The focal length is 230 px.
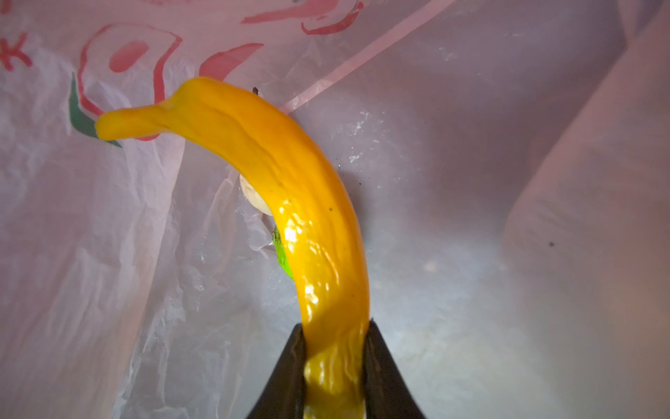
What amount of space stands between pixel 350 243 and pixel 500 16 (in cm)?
21.4

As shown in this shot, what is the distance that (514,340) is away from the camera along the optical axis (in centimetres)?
17.2

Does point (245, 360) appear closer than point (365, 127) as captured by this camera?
No

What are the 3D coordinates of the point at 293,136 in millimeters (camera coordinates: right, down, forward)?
(-13, -22, 82)

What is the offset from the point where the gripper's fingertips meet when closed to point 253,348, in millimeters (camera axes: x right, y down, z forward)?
(-86, 101, 170)

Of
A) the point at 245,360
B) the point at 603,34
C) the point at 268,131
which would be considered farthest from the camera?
the point at 245,360

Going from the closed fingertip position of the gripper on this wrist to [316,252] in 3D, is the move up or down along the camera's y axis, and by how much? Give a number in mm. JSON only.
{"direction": "up", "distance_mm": 35}

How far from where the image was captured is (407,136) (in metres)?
0.203

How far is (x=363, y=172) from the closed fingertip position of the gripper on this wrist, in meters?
0.149

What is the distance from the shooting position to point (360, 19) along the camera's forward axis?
0.221 metres

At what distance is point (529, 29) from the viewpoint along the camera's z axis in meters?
0.171

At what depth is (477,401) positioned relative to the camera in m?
0.180

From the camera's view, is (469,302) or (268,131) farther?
(469,302)

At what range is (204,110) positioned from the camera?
0.280 ft

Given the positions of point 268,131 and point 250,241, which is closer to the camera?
point 268,131

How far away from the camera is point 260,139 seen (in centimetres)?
8.1

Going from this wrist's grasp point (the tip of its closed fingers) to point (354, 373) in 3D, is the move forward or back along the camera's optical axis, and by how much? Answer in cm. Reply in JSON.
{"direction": "back", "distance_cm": 1.7}

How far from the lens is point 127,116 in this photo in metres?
0.099

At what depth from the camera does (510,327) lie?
0.567 ft

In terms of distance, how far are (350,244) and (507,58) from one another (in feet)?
0.641

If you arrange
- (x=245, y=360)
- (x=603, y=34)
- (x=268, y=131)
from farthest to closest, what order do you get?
(x=245, y=360) → (x=603, y=34) → (x=268, y=131)

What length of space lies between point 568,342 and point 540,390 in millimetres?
38

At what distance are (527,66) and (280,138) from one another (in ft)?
0.649

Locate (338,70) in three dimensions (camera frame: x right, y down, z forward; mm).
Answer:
(7, -121, 228)

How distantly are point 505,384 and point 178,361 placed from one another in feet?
1.194

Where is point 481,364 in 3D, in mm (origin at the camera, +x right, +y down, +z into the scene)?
(115, 115, 179)

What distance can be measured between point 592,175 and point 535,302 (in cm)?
8.9
